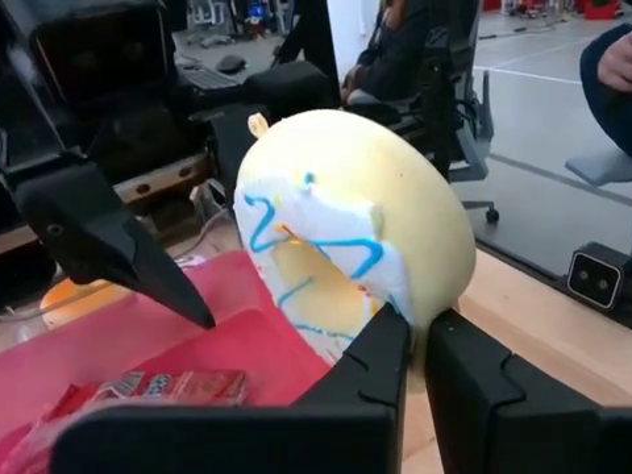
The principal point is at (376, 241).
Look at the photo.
Estimate the camera-relative 3D coordinates of the doughnut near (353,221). Units: mm. Axes: x right, y down, z forward. -5, -4, 90
